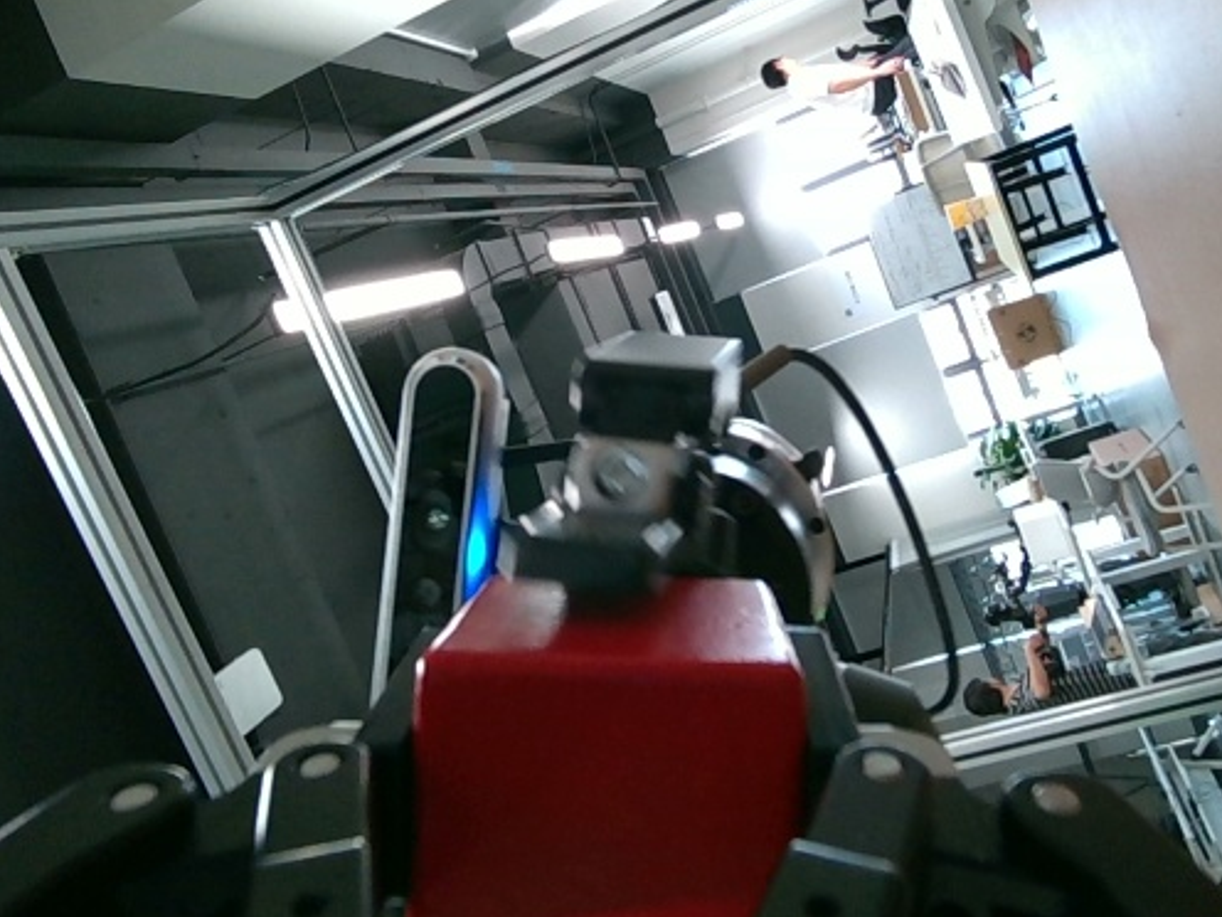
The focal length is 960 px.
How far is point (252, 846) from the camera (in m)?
0.102
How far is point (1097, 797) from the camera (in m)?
0.105
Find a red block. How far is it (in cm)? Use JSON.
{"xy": [607, 760], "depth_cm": 11.9}
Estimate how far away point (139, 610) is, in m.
1.039
